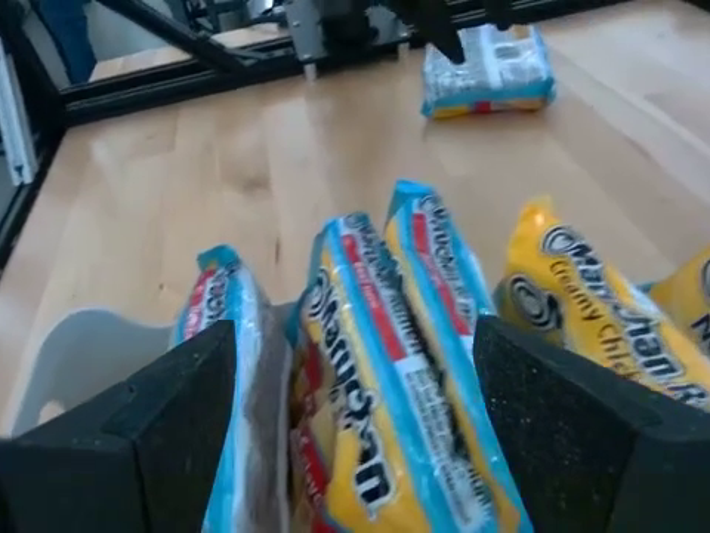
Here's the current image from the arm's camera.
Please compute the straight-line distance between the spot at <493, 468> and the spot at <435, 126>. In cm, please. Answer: About 36.2 centimetres.
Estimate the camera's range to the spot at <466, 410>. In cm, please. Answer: About 14.1 centimetres.
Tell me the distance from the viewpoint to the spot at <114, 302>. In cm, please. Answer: About 33.0 centimetres.
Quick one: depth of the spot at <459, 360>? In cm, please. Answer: About 15.1 centimetres.
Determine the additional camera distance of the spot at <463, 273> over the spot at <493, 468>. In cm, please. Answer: About 5.3 centimetres.
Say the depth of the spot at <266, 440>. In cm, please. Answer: About 16.8 centimetres.
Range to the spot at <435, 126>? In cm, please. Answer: About 44.4 centimetres.
